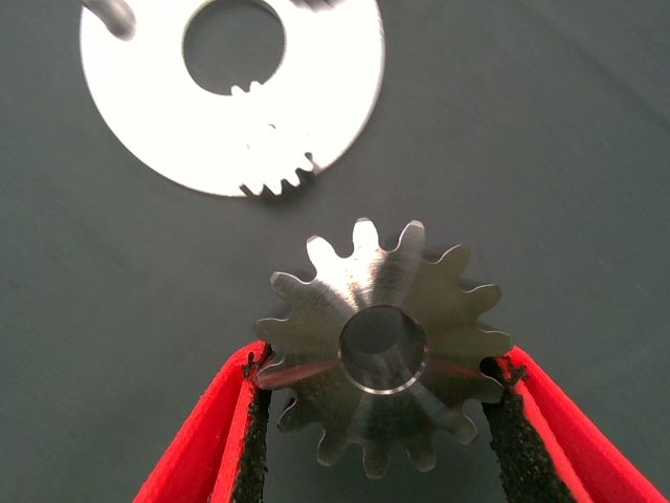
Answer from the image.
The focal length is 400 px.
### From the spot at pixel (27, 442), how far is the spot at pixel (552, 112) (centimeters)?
29 centimeters

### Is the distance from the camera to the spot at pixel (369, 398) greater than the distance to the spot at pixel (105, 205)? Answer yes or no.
no

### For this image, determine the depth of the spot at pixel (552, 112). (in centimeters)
19 centimeters

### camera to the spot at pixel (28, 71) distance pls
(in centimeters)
19 centimeters

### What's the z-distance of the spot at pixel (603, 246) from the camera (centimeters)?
19 centimeters

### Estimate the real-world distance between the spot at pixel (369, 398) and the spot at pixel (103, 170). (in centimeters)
17 centimeters

